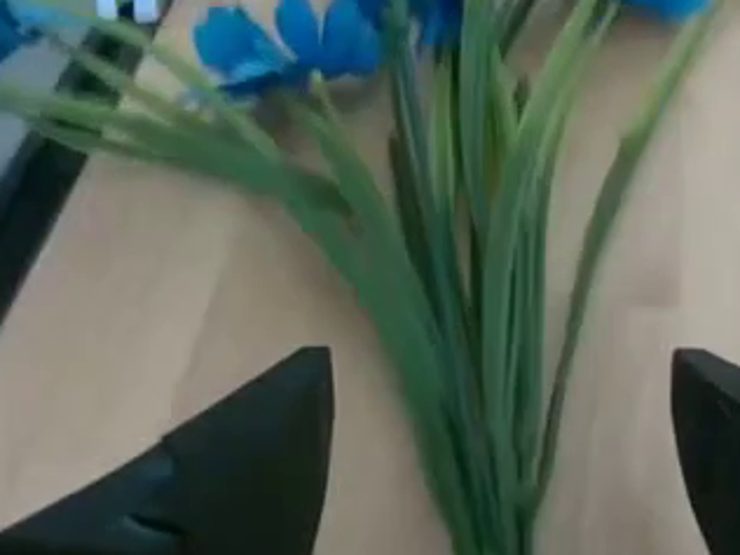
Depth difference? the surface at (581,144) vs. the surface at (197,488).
88 millimeters
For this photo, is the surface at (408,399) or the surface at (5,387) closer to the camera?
The surface at (408,399)
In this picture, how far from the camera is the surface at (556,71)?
155 millimeters
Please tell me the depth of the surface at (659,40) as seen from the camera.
165 millimeters
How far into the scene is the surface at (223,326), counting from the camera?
146 millimeters
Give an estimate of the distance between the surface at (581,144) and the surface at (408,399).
67 millimeters
